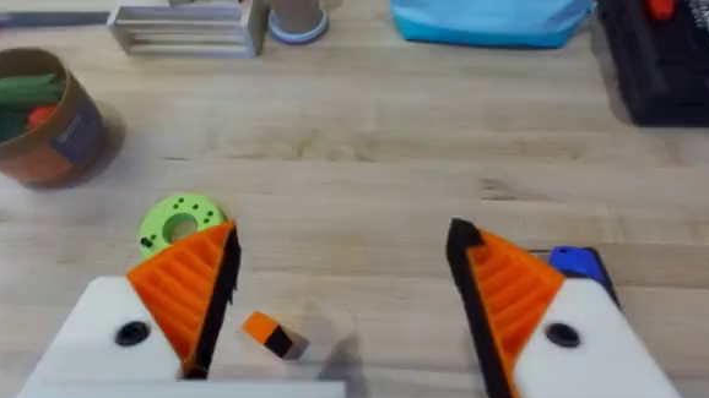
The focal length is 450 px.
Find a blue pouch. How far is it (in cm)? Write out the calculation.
Position in the image: (534, 23)
Opposite edges: (396, 23), (579, 23)
Span in pixels = 579 - 396 = 183 px
True span ≈ 22.2 cm
Distance from the camera = focal length × true span / span in pixels = 450 × 22.2 / 183 = 54.6 cm
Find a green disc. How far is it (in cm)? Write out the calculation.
Position in the image: (185, 213)
Opposite edges: (139, 236), (211, 202)
Span in pixels = √((211 - 139)² + (236 - 202)²) = 80 px
True span ≈ 8.1 cm
Distance from the camera = focal length × true span / span in pixels = 450 × 8.1 / 80 = 45.6 cm
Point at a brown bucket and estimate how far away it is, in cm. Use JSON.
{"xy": [43, 158], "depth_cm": 46.7}
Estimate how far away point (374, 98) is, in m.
0.552
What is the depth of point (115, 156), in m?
0.537
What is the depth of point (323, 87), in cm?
56.6
